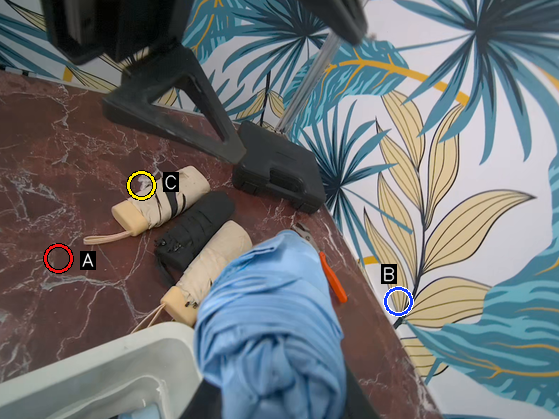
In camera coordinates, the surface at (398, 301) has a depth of twenty-three inches.
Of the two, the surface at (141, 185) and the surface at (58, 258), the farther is the surface at (141, 185).
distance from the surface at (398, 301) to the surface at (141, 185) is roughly twenty-four inches
